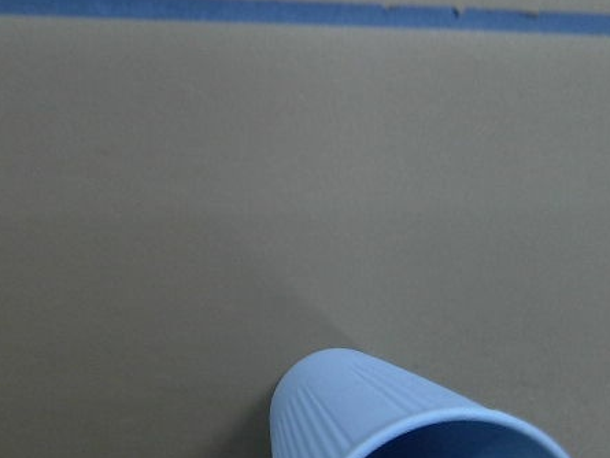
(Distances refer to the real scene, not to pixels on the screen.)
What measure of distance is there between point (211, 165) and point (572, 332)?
175 mm

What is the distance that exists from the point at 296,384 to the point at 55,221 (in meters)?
0.112

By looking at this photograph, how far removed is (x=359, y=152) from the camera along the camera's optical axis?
0.877 ft

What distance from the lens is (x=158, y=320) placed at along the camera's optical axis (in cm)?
25.2

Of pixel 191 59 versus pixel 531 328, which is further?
pixel 531 328

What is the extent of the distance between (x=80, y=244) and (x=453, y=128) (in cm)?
16.1

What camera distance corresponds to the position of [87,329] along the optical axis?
246mm

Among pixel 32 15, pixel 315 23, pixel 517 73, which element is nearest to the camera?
pixel 32 15

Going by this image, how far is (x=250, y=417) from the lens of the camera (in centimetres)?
26.3

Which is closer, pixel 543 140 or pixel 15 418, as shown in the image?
pixel 15 418

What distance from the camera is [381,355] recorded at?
0.274 meters

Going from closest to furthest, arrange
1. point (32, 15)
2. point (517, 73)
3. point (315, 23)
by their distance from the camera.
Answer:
1. point (32, 15)
2. point (315, 23)
3. point (517, 73)

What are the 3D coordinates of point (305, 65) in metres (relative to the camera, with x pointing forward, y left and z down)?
(0.260, 0.000, -0.067)

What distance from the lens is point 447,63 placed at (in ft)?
0.897

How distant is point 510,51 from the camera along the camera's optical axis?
280 millimetres

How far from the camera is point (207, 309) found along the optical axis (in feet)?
0.842

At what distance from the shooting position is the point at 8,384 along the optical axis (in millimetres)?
241

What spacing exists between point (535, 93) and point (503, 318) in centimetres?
9.8

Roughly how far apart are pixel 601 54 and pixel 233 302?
19.4 centimetres

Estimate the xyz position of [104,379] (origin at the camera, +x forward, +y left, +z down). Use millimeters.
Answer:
(249, 79, 60)

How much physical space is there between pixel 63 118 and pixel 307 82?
9.8cm

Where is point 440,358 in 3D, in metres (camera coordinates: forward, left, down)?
(0.280, -0.058, 0.055)

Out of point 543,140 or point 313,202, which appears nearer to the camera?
point 313,202
